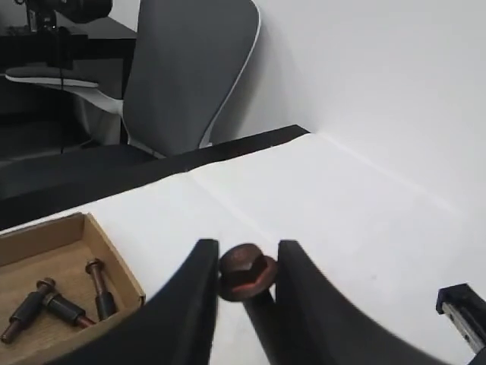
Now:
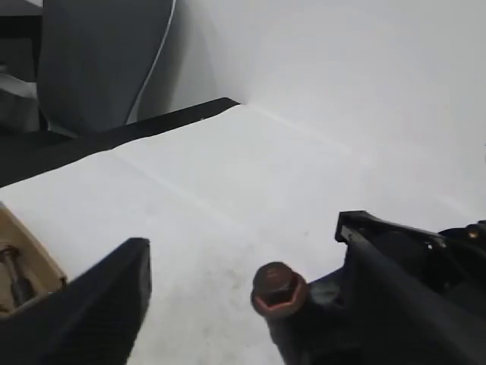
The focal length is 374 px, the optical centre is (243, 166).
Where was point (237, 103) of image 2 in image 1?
[307, 132]
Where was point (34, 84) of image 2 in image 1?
[121, 102]
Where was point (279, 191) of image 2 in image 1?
[347, 227]
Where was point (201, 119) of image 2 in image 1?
[271, 145]
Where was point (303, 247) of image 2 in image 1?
[371, 291]
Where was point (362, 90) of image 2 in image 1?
[444, 128]
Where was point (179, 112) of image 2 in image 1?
[250, 137]
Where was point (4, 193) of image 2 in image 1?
[94, 207]
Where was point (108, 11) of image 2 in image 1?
[193, 40]
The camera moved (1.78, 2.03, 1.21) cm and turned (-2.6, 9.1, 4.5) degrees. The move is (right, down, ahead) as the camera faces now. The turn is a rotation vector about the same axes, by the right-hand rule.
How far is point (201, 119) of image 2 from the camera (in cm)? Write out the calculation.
Same point in image 1: (271, 145)
Lens distortion: small
With the camera's turn undone = (271, 145) rotated by (2.6, -9.1, -4.5) degrees = (209, 128)
Parallax in y = 128 - 119 = 9 px, too small to triangulate
Depth by eye ≈ 80.0 cm
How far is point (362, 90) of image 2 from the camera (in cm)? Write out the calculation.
Same point in image 1: (444, 128)
Lens distortion: small
With the camera's turn undone = (444, 128) rotated by (2.6, -9.1, -4.5) degrees = (370, 101)
Parallax in y = 101 - 90 = 11 px
Pixels from centre = 101 - 166 = -65 px
Depth = (focal length × move down - pixels from centre × move ahead) / parallax = (374 × 2.03 - (-65) × 1.21) / 11 = (759.22 - (-78.65)) / 11 = 837.87 / 11 = 76.2 cm
